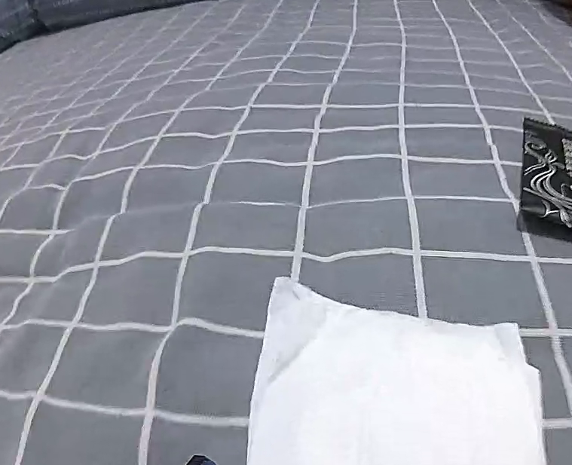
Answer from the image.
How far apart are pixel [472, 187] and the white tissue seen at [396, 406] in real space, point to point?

approximately 4.9 inches

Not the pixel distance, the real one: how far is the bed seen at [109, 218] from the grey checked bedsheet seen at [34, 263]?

approximately 1.9 inches

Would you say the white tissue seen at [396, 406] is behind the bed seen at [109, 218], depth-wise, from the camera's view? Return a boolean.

false

